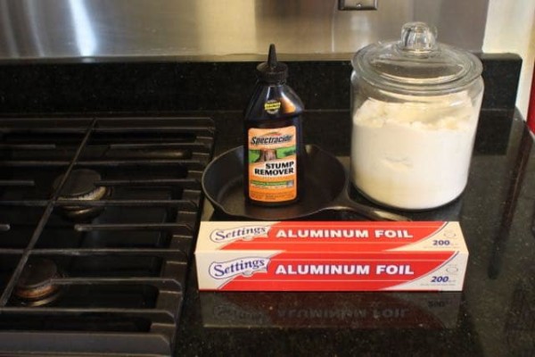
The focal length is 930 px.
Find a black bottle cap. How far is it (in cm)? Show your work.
Pixel: (272, 69)
Opposite edges: (269, 45), (275, 82)
Apparent span = √((275 − 269)² + (82 − 45)²) = 37 px
Physical span ≈ 4.9 cm
Depth = focal length × physical span / apparent span = 930 × 4.9 / 37 = 123.2 cm
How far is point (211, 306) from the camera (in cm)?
111.2
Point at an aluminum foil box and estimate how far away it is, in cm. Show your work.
Pixel: (329, 256)
Opposite edges: (195, 256), (465, 256)
Apparent span = 465 − 195 = 270 px
Physical span ≈ 32.2 cm
Depth = focal length × physical span / apparent span = 930 × 32.2 / 270 = 110.9 cm
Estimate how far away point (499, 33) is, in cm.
143.5
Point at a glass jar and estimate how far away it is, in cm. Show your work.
Pixel: (413, 119)
Opposite edges: (406, 208), (422, 22)
Apparent span = √((422 − 406)² + (208 − 22)²) = 187 px
Physical span ≈ 24.4 cm
Depth = focal length × physical span / apparent span = 930 × 24.4 / 187 = 121.3 cm
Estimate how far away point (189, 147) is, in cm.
137.5
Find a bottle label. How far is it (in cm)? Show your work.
Pixel: (272, 164)
Opposite edges: (272, 128), (272, 202)
Apparent span = 202 − 128 = 74 px
Physical span ≈ 9.7 cm
Depth = focal length × physical span / apparent span = 930 × 9.7 / 74 = 121.9 cm
